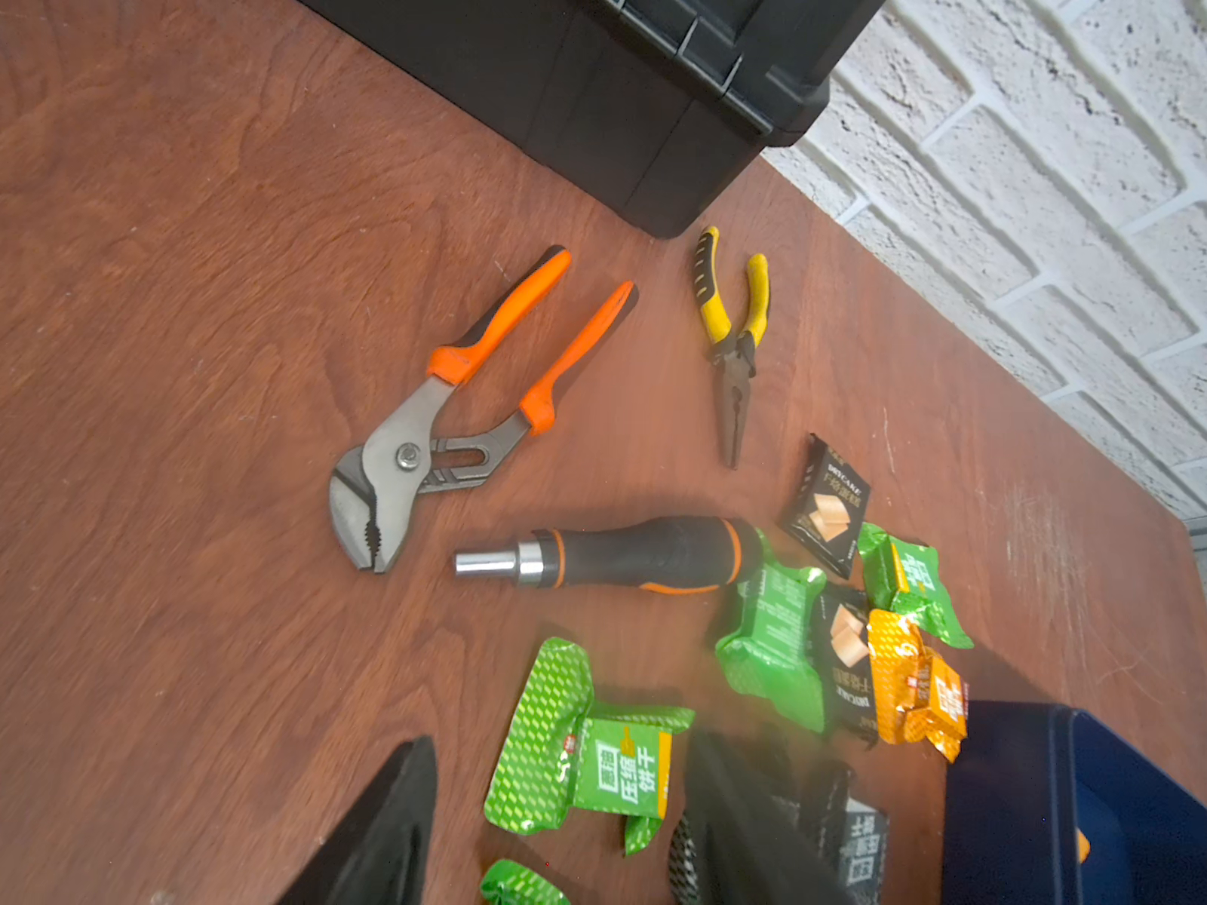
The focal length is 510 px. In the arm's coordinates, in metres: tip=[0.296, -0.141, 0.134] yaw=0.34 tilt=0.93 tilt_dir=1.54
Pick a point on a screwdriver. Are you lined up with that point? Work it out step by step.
Screwdriver: at (679, 554)
Going straight down, the gripper lands at: (428, 711)
Error right in the image ≈ 0.101 m
Error up in the image ≈ 0.061 m
Image right, in the arm's axes = (cos(yaw), sin(yaw)) = (cos(0.34), sin(0.34)) = (0.943, 0.333)
Image up, in the arm's axes = (-sin(yaw), cos(yaw)) = (-0.333, 0.943)
Move = error right * image right + error up * image up = 0.101 * (0.943, 0.333) + 0.061 * (-0.333, 0.943) = (0.075, 0.091) m
New position = tip + move = (0.296, -0.141) + (0.075, 0.091) = (0.371, -0.050) m
Distance to move = sqrt(0.075^2 + 0.091^2) = 0.118 m
Lined up (within 0.02 m)? 0.118 >= 0.02, so no
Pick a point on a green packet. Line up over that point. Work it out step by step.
Green packet: at (584, 752)
Going straight down, the gripper lands at: (428, 711)
Error right in the image ≈ 0.060 m
Error up in the image ≈ -0.015 m
Image right, in the arm's axes = (cos(yaw), sin(yaw)) = (cos(0.34), sin(0.34)) = (0.943, 0.333)
Image up, in the arm's axes = (-sin(yaw), cos(yaw)) = (-0.333, 0.943)
Move = error right * image right + error up * image up = 0.060 * (0.943, 0.333) + (-0.015) * (-0.333, 0.943) = (0.062, 0.006) m
New position = tip + move = (0.296, -0.141) + (0.062, 0.006) = (0.358, -0.135) m
Distance to move = sqrt(0.062^2 + 0.006^2) = 0.062 m
Lined up before moving (within 0.02 m)? 0.062 >= 0.02, so no
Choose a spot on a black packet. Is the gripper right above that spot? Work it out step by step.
Black packet: at (825, 513)
Going straight down, the gripper lands at: (428, 711)
Error right in the image ≈ 0.228 m
Error up in the image ≈ 0.099 m
Image right, in the arm's axes = (cos(yaw), sin(yaw)) = (cos(0.34), sin(0.34)) = (0.943, 0.333)
Image up, in the arm's axes = (-sin(yaw), cos(yaw)) = (-0.333, 0.943)
Move = error right * image right + error up * image up = 0.228 * (0.943, 0.333) + 0.099 * (-0.333, 0.943) = (0.182, 0.169) m
New position = tip + move = (0.296, -0.141) + (0.182, 0.169) = (0.478, 0.028) m
Distance to move = sqrt(0.182^2 + 0.169^2) = 0.248 m
Lined up (within 0.02 m)? 0.248 >= 0.02, so no
